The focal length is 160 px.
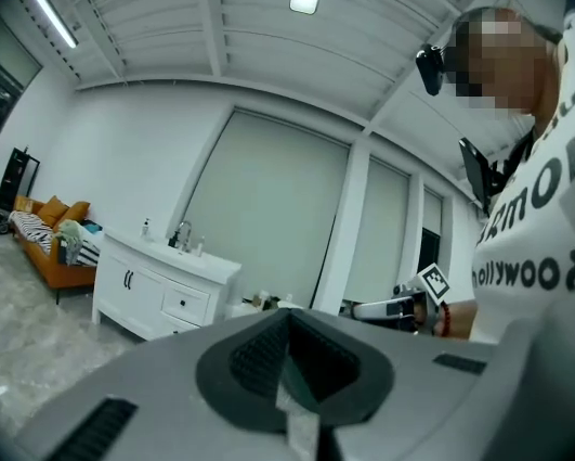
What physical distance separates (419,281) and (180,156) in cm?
199.0

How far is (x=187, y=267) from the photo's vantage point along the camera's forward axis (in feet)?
2.849

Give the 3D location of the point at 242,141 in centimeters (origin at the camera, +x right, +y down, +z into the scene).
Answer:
(-53.5, -103.9, 173.8)

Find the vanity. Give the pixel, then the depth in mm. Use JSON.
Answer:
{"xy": [164, 289], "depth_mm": 858}

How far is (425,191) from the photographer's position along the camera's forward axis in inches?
82.95

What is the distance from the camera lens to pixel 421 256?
1985 mm

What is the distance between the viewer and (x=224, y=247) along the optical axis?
1.594 m

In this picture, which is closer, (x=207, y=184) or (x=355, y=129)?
(x=207, y=184)

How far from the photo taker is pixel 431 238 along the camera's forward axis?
2048mm

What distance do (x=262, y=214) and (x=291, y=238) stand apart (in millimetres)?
395

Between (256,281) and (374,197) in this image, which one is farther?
(374,197)

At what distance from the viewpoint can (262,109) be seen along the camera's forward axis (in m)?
1.726

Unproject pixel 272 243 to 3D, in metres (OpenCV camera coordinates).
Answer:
(-0.156, 0.134, 1.670)

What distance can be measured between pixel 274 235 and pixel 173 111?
6.456 ft

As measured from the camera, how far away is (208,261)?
128.2 cm

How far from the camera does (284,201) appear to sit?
1734mm

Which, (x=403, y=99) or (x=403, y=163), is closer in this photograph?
(x=403, y=99)

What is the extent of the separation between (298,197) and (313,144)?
740mm
